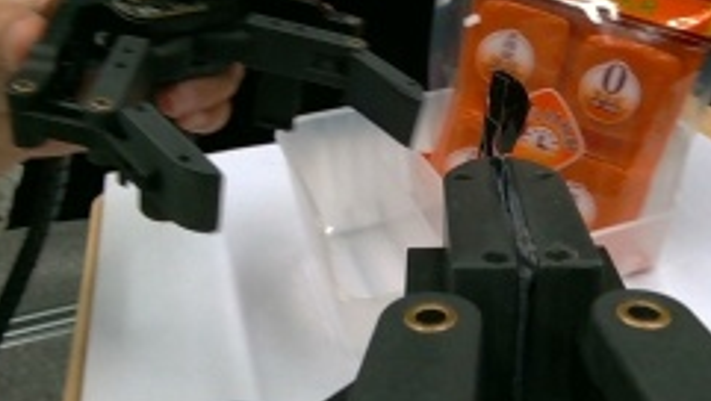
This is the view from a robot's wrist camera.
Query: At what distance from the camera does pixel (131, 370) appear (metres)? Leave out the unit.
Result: 0.384
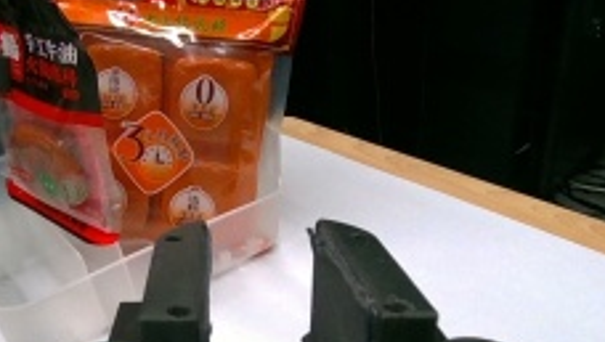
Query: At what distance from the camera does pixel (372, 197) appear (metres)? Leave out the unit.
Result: 0.521
